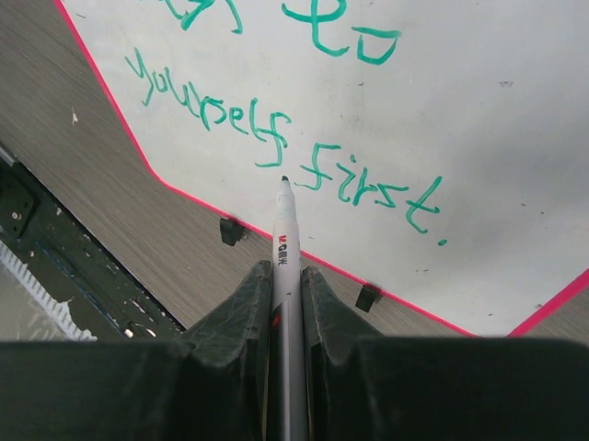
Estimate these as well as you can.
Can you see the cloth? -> No.
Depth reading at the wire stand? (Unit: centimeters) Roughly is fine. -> Not in view.
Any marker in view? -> Yes.
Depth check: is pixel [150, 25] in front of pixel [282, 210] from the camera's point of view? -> No.
